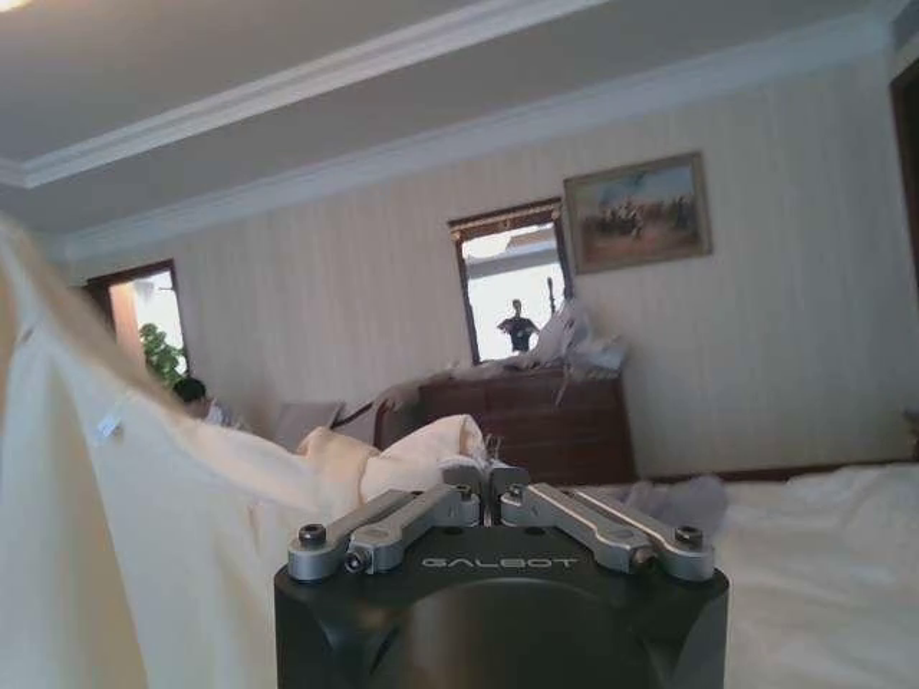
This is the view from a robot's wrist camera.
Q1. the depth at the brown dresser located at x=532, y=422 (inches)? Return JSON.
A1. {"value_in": 126}

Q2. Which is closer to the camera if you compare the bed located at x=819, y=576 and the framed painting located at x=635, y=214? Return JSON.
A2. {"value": "bed"}

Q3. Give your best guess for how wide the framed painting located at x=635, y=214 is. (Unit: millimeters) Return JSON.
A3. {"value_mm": 810}

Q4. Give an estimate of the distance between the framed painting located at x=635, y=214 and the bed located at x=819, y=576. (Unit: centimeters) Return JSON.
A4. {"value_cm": 274}

